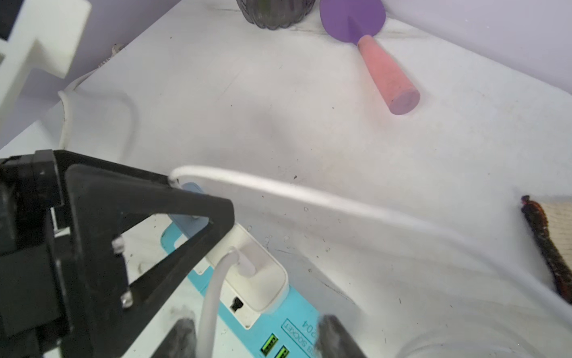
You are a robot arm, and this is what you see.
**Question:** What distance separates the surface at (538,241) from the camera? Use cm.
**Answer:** 22.3 cm

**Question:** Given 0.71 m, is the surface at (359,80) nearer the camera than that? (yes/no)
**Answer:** Yes

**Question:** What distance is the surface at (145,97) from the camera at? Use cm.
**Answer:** 30.9 cm

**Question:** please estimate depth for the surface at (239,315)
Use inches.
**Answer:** 7.1 in

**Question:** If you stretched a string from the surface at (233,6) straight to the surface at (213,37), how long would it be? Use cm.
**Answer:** 5.9 cm

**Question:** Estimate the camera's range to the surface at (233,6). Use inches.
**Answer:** 14.5 in

